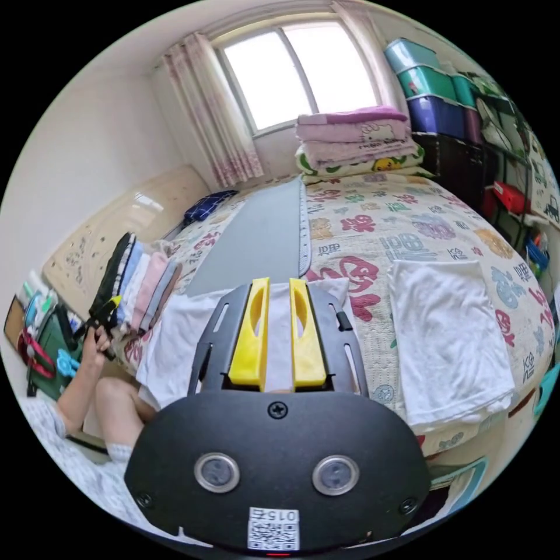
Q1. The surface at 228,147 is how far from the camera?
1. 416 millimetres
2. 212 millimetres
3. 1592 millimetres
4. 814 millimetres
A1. 3

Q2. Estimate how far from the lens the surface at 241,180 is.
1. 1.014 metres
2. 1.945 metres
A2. 2

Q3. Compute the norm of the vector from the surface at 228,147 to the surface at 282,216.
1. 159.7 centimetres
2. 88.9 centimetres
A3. 1

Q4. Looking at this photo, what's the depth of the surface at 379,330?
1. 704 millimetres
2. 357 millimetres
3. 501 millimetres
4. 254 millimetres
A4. 2

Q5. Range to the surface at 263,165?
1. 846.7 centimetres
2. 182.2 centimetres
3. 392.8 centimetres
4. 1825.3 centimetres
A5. 2

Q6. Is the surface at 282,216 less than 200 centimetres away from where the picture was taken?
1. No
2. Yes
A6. 2

